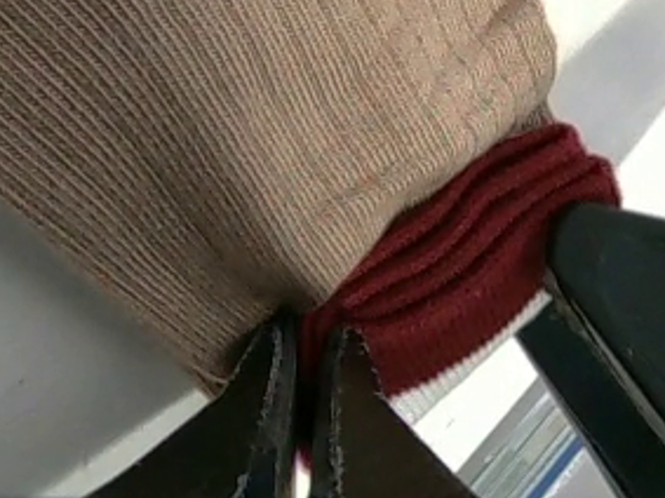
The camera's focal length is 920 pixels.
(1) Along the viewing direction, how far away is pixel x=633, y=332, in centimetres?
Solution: 14.1 cm
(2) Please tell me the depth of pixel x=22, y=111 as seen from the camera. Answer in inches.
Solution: 3.6 in
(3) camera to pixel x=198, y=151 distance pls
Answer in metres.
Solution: 0.109 m
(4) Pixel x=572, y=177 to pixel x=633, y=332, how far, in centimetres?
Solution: 3.0 cm
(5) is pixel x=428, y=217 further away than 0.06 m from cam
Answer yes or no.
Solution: yes
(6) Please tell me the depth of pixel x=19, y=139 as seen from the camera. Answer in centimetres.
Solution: 9.2 cm
